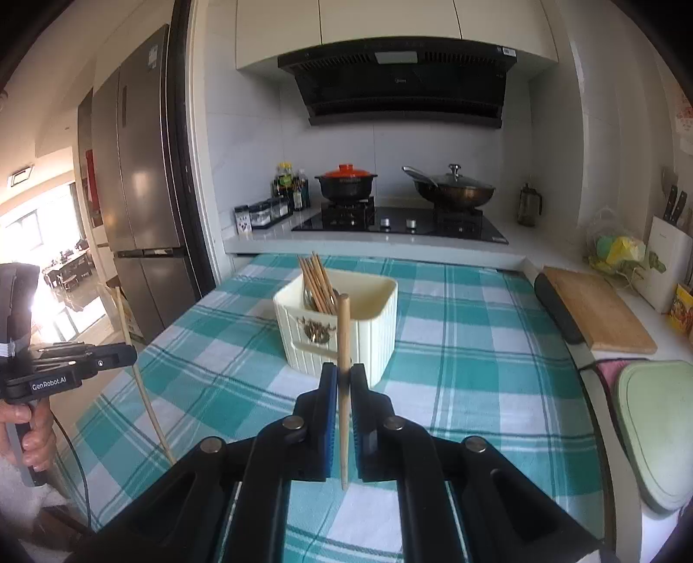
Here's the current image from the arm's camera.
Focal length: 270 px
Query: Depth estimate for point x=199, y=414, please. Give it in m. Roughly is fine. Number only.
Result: 0.34
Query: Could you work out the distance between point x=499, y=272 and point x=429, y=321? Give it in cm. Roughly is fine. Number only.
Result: 35
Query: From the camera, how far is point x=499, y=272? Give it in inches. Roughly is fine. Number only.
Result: 26
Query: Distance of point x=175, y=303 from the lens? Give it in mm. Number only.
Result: 1120
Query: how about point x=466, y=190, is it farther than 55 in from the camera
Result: No
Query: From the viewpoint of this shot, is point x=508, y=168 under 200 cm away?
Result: Yes
